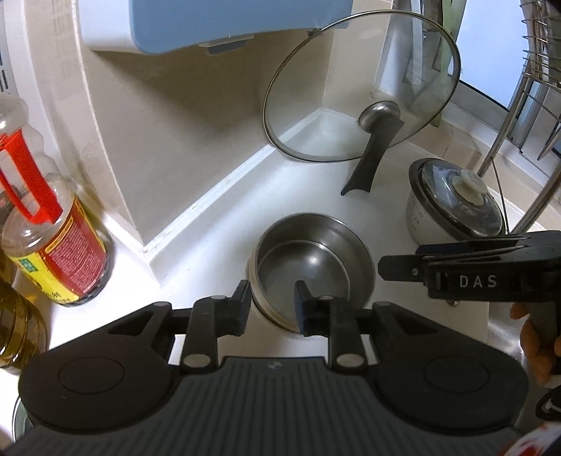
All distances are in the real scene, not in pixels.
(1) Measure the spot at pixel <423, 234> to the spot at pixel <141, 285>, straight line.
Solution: 406 millimeters
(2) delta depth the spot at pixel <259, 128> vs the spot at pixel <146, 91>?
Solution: 192 millimeters
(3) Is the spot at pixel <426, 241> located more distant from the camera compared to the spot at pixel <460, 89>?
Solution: no
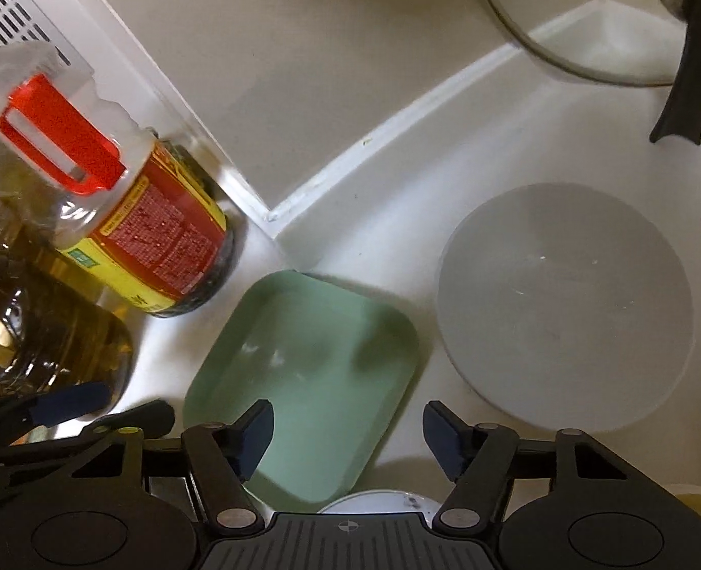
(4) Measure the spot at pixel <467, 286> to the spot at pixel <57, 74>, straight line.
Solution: 269 millimeters
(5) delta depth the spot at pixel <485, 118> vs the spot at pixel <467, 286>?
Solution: 94 millimeters
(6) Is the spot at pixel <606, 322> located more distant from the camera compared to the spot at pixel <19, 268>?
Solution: no
